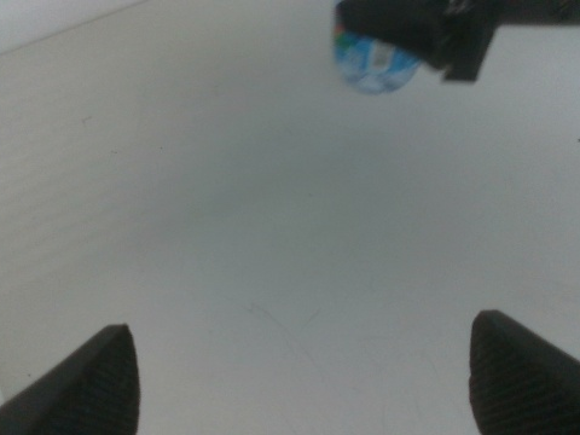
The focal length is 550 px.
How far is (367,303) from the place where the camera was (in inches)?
15.23

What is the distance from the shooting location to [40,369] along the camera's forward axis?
14.86 inches

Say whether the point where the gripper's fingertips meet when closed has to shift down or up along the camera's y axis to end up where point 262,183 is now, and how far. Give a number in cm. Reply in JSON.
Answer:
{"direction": "up", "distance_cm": 5.9}

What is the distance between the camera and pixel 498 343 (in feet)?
0.344

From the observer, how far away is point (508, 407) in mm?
102

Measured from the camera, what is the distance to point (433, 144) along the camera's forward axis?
455 mm

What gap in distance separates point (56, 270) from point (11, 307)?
1.56 inches

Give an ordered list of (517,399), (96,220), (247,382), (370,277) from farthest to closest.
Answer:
(96,220)
(370,277)
(247,382)
(517,399)

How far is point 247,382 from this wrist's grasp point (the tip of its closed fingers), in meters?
0.259

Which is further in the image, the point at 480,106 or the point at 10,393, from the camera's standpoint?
the point at 480,106

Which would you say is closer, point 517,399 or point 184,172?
point 517,399

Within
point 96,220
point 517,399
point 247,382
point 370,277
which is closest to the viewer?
point 517,399

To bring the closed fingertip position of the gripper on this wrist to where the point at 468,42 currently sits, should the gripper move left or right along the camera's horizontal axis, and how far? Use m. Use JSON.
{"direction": "right", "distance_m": 0.093}

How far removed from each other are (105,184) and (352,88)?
0.753 feet

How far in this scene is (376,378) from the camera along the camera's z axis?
14.16 inches

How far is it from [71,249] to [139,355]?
0.352 feet

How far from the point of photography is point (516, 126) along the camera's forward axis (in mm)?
458

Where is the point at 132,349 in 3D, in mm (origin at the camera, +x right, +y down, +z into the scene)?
(-33, 28, 115)

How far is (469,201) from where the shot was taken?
0.424 metres

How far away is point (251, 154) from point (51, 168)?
17.1cm

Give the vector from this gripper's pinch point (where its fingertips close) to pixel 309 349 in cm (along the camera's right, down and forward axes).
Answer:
(0.9, 5.9, 25.3)

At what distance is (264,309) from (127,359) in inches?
11.07

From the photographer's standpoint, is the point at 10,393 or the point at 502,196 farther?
the point at 502,196

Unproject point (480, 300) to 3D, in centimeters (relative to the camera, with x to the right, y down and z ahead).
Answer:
(13.3, 5.8, 38.3)

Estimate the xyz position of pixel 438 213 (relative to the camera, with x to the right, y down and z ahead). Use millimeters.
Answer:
(114, -3, 421)

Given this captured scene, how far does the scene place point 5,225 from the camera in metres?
0.440

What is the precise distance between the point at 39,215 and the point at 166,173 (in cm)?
10.6
